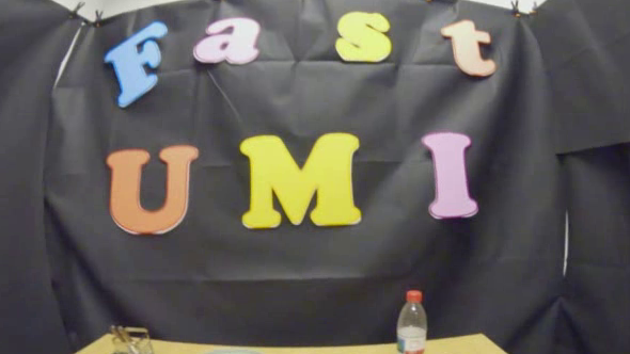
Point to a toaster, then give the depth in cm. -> No toaster visible.
What's the camera depth reading for pixel (494, 98)? -> ~100.5 cm.
Which lies at a shorter distance from the camera: pixel (185, 335) or pixel (409, 44)? -> Pixel (185, 335).
Give a pixel on a bottle, and its distance along the optical axis in cm. -> (411, 336), 59.4 cm
